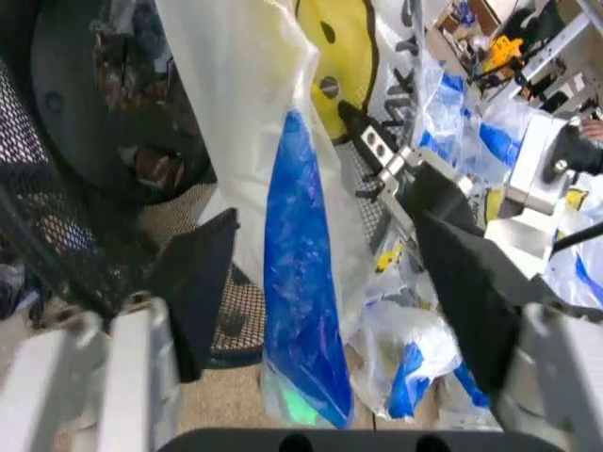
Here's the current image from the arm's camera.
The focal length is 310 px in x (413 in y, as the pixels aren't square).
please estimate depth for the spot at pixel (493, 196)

About 719 millimeters from the camera.

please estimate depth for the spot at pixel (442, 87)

About 796 millimeters from the camera.

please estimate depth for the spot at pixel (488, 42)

About 3506 millimeters from the camera.

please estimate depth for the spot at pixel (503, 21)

About 3529 millimeters from the camera.

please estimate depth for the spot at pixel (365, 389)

About 640 millimeters from the camera.

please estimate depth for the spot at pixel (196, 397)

About 491 millimeters from the camera.

